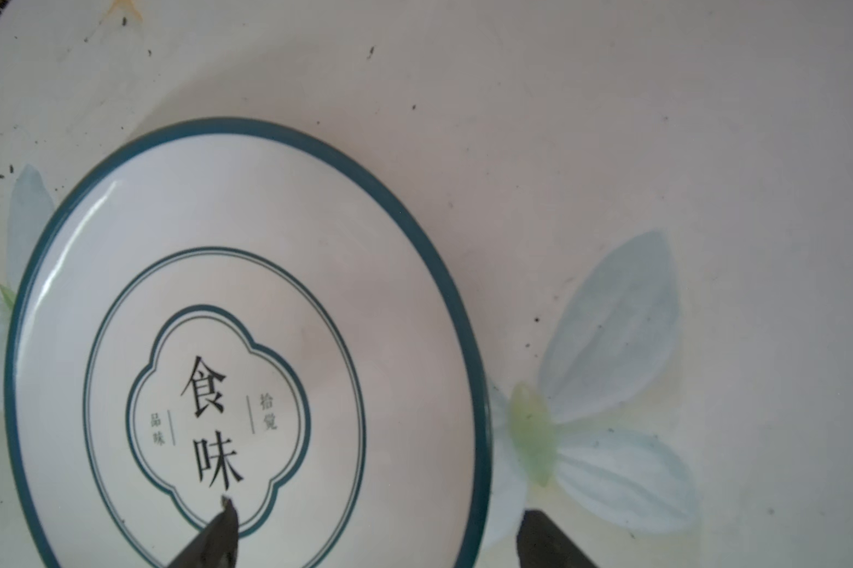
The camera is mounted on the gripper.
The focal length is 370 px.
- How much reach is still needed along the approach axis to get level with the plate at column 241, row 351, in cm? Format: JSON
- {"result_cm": 6.0}
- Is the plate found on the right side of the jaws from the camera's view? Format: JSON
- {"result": false}
